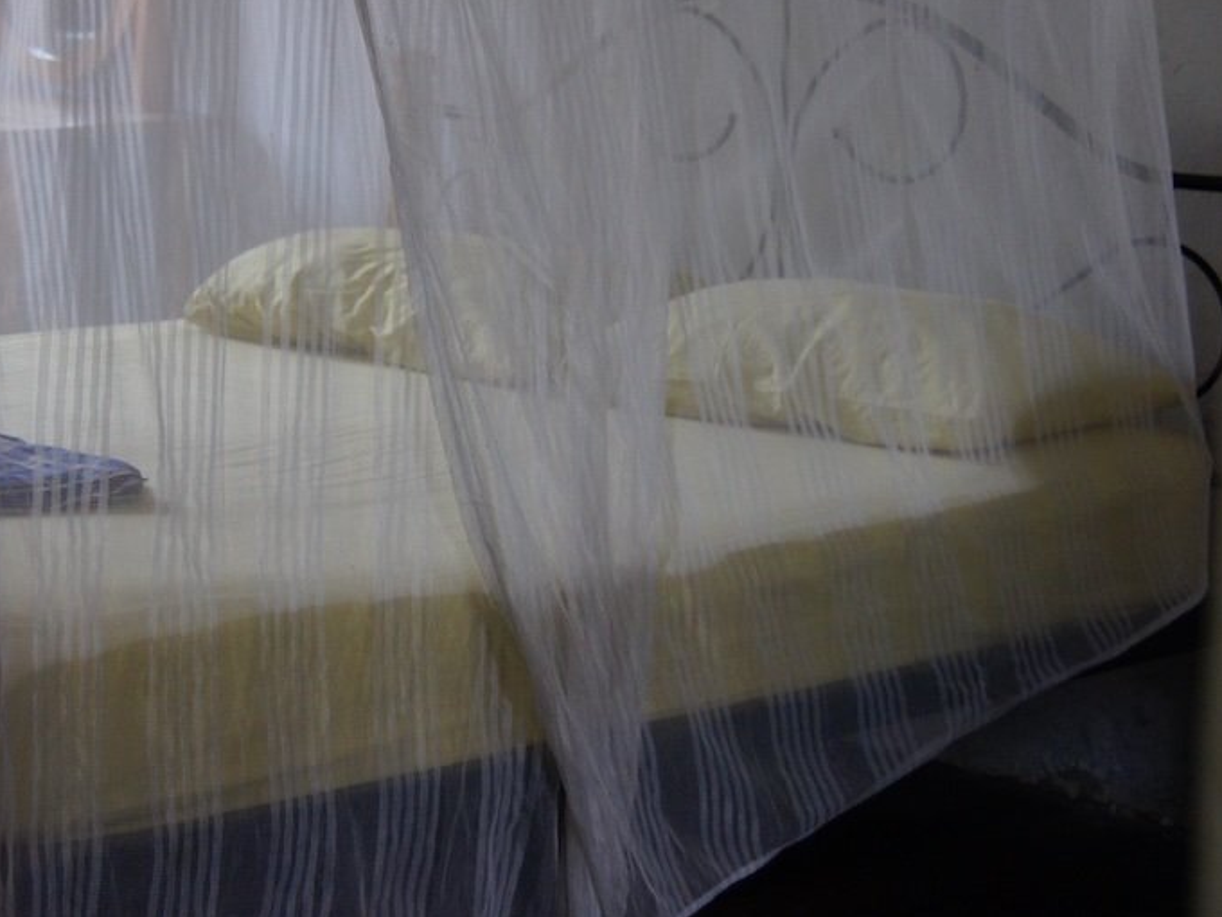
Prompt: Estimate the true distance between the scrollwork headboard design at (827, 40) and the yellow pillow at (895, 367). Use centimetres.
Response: approximately 44.4 centimetres

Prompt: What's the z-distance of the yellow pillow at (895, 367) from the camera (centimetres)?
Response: approximately 359.5 centimetres

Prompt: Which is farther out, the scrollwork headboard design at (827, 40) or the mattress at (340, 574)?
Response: the scrollwork headboard design

